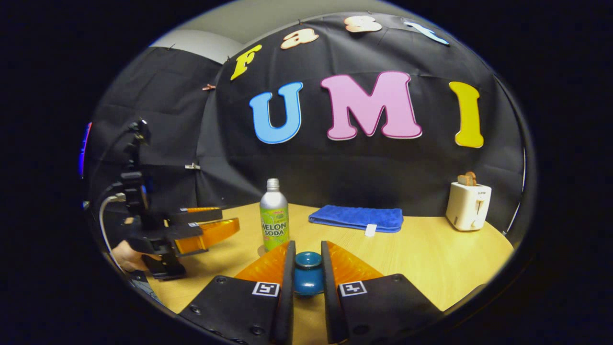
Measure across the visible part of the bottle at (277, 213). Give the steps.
True size: about 5.8 cm
Opposite edges: (260, 215), (288, 213)
Apparent size = sqrt((288 - 260)^2 + (215 - 213)^2) = 28 px
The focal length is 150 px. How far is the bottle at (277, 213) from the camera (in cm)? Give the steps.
Depth = focal length * true size / apparent size = 150 * 5.8 / 28 = 31.1 cm
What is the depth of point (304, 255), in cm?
11.7
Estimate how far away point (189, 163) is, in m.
0.875
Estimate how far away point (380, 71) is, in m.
0.429
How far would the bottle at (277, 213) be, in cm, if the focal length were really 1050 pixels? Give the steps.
Depth = focal length * true size / apparent size = 1050 * 5.8 / 28 = 217.5 cm
